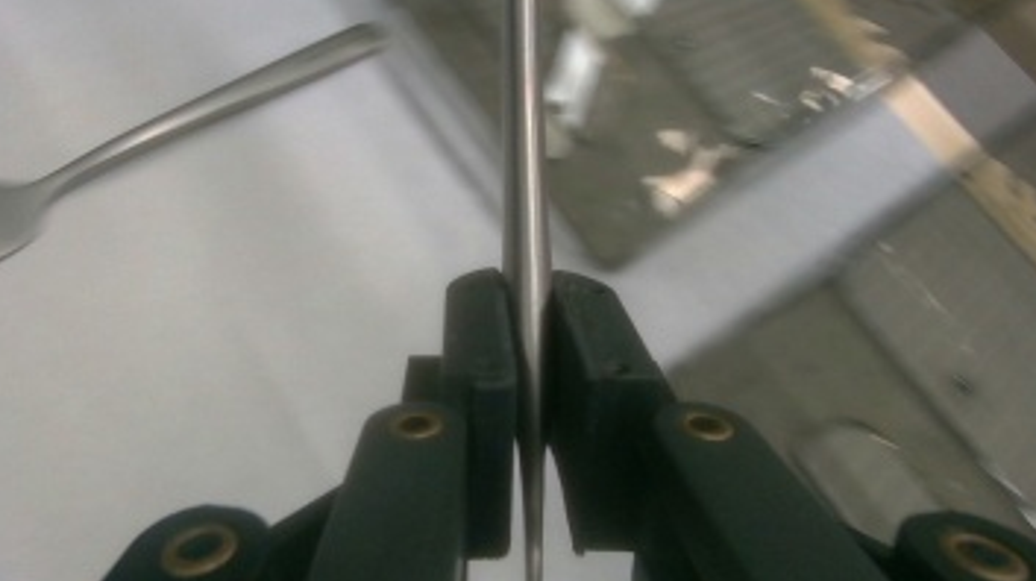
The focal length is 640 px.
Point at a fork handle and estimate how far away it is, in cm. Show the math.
Pixel: (347, 48)
Endpoints: (43, 184), (380, 32)
Apparent size = sqrt((380 - 43)^2 + (184 - 32)^2) = 370 px
Real size ≈ 12.5 cm
Distance from the camera = focal length * real size / apparent size = 640 * 12.5 / 370 = 21.6 cm
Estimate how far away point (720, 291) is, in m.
0.24
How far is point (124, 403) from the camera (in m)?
0.16
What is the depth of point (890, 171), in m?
0.32
